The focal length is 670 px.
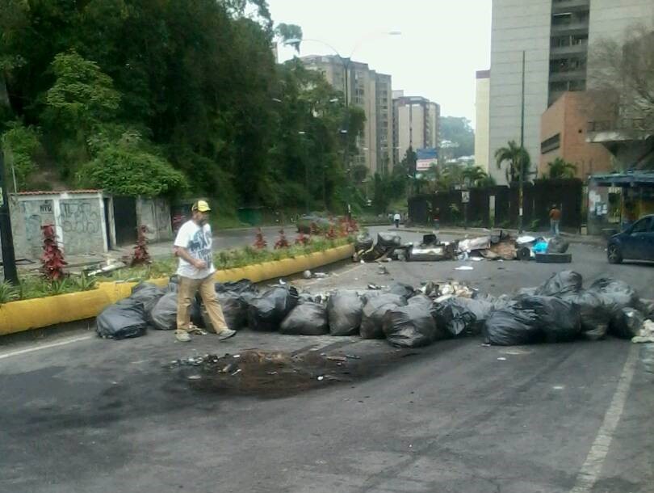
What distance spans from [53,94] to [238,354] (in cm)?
2818

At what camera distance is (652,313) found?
849cm

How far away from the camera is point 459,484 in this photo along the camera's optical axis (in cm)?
399

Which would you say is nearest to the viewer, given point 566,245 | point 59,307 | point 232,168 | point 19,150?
point 59,307

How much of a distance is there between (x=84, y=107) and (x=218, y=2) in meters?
12.6

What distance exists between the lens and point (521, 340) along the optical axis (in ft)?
25.4

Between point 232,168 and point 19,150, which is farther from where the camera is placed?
point 232,168

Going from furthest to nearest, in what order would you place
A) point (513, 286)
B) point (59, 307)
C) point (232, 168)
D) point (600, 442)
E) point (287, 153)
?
point (287, 153) → point (232, 168) → point (513, 286) → point (59, 307) → point (600, 442)

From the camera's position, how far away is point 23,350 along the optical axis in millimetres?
7934

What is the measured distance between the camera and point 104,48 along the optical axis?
3447 centimetres

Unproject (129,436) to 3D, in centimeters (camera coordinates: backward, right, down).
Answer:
(-492, -145, 139)

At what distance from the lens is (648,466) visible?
13.8 feet

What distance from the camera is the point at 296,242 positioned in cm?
1753

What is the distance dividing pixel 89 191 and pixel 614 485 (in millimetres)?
21991

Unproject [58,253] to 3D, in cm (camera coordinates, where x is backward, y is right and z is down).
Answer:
(-955, -382, 10)

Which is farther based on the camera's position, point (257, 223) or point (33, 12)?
point (257, 223)

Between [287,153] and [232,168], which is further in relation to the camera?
[287,153]

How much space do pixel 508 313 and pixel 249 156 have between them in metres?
46.4

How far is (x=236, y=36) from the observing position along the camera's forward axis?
42375 mm

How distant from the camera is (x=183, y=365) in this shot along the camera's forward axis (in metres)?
7.04

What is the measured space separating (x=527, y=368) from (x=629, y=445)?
85.1 inches

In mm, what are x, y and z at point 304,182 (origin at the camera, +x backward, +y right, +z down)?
(-65500, -2164, -6255)

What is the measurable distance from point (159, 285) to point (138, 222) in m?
19.8
